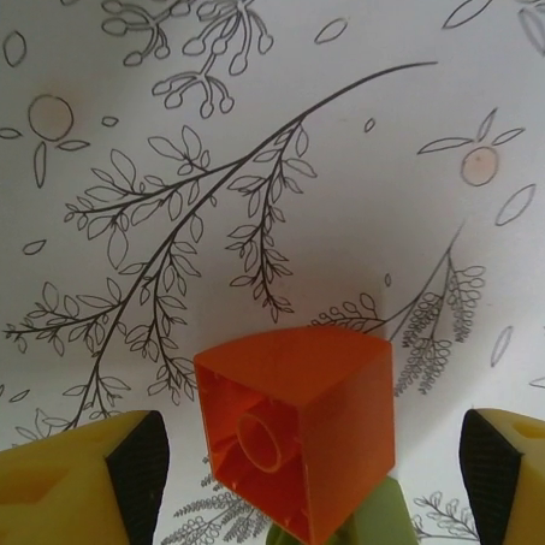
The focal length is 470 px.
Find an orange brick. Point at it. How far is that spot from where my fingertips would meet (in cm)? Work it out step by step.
Where the fingertips would meet: pixel (312, 428), depth ≈ 9.4 cm
Orange brick: pixel (294, 431), depth ≈ 8.6 cm
Ahead = object depth - fingertip depth = 8.6 - 9.4 = -0.8 cm
Right of the fingertips ≈ -0.4 cm
Down from the fingertips ≈ -0.2 cm
Distance = √(ahead² + right² + down²) = √((-0.8)² + (-0.4)² + (-0.2)²) = 0.9 cm
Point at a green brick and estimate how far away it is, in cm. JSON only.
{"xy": [369, 523], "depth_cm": 9.7}
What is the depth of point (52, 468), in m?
0.070
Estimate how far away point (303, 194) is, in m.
0.100
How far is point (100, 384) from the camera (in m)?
0.110
